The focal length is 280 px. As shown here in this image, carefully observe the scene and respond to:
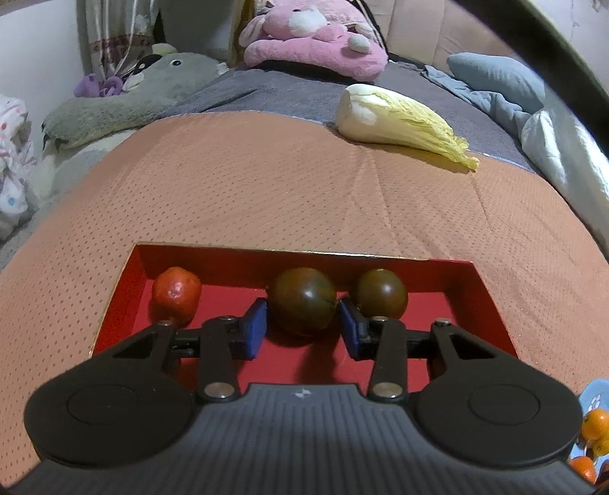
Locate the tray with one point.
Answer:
(490, 301)

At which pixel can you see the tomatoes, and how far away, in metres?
[302, 301], 0.143 metres

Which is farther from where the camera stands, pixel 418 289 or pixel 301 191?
pixel 301 191

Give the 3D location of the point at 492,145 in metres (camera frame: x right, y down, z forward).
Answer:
(0.424, -0.213, 0.515)

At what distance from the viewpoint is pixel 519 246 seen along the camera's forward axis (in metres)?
0.257

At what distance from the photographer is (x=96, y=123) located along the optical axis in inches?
20.55

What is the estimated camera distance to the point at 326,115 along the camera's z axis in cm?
41.8

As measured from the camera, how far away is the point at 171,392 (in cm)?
5.5

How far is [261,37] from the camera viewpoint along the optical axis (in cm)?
62.5

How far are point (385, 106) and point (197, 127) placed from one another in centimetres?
24.5

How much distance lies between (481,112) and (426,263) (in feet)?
3.076

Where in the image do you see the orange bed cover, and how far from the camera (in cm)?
(266, 190), 25.5 cm

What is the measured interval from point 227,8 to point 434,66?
1.217 m

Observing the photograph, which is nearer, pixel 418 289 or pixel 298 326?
pixel 298 326

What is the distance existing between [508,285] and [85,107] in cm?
88.9

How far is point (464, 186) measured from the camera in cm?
32.2

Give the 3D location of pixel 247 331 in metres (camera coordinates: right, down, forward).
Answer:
(-0.022, 0.035, 0.104)

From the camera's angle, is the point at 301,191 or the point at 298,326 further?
the point at 301,191

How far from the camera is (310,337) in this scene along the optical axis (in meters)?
0.163

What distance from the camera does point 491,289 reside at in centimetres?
20.9
